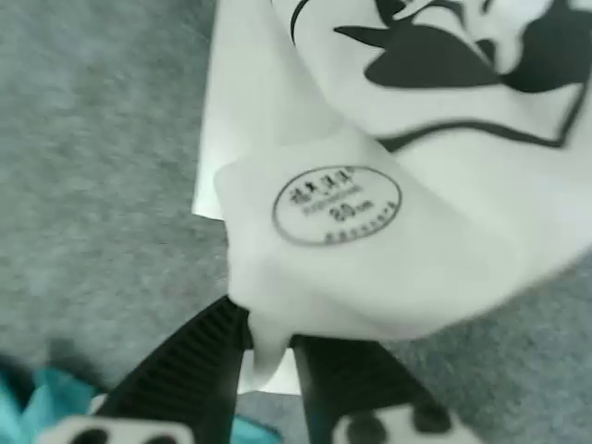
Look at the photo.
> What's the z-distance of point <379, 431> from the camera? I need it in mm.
74
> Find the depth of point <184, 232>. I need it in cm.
21.2
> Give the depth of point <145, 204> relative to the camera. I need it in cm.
20.9
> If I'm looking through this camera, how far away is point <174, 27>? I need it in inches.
7.3
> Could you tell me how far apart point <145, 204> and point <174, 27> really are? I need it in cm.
8.4
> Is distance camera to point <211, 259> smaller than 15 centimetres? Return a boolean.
false
